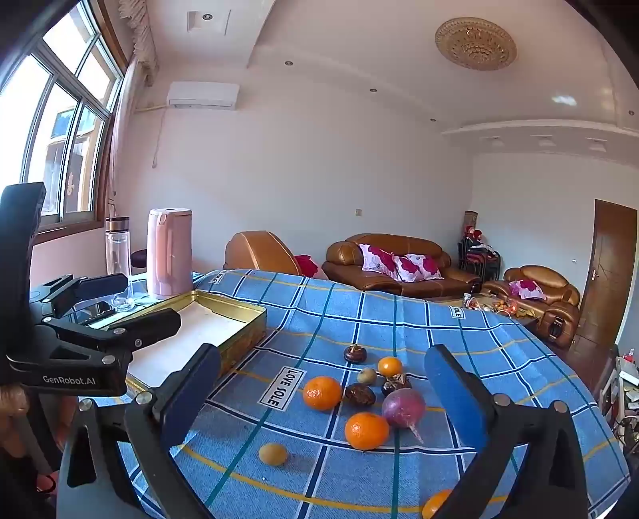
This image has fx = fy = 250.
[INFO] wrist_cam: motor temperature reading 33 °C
In terms of depth, which comes first from the camera: the blue checked tablecloth at 399,319 or point 243,412?

I'd say point 243,412.

Which sits closer to the camera, the purple round fruit at 403,407 or the small yellow fruit at 272,454, in this frame?

The small yellow fruit is nearer the lens.

What is the direct line distance between the purple round fruit at 403,407 and the small yellow fruit at 272,454 in m?

Close to 0.15 m.

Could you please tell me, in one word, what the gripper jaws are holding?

Nothing

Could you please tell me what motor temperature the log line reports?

33 °C

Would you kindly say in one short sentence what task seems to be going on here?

It looks like a setup for picking up produce, perhaps to place it in a container.

How far away from the viewer does point 354,162 sit in m?

Roughly 2.90 m from the viewpoint.

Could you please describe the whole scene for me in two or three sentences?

Black gripper jaws reach over a table covered with a blue checked cloth, where oranges, a purple bulb-shaped item and several small brown and tan items are scattered near a gold-edged tray. A pink jug and a clear bottle stand near a window on the left. Behind the table are brown leather sofas with pink and white cushions, pale walls and a wooden door.

